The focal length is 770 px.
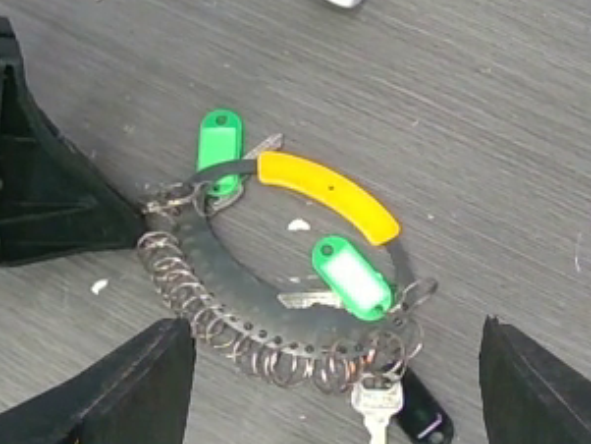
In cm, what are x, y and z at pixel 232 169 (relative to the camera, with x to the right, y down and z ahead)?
(-3.2, -2.7, 40.3)

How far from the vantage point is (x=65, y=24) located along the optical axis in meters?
0.44

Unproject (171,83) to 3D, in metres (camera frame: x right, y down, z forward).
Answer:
(-0.066, -0.074, 0.422)

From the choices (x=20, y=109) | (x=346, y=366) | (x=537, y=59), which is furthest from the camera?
(x=537, y=59)

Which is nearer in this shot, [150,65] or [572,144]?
[572,144]

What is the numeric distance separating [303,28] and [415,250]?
13.6cm

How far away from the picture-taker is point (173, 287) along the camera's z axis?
0.39 metres

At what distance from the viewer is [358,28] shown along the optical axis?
0.42 meters

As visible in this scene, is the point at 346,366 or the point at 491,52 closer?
the point at 346,366

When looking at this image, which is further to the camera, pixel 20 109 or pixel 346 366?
pixel 346 366

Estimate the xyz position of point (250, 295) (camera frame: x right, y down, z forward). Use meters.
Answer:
(-0.022, 0.037, 0.391)

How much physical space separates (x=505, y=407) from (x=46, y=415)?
0.236 feet

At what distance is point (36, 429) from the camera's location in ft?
0.31

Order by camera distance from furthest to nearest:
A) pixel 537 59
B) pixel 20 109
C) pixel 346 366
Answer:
pixel 537 59
pixel 346 366
pixel 20 109

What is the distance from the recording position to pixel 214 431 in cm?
37.7

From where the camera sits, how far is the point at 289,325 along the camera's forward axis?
38.5 centimetres

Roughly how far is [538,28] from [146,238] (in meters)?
0.24

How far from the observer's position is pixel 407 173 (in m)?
0.40

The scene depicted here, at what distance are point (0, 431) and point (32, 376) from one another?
1.043ft

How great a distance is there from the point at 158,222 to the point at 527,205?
19.0 cm

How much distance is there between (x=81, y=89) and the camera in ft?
1.40

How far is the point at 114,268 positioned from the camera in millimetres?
401

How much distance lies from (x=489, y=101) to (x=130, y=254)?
0.20 meters
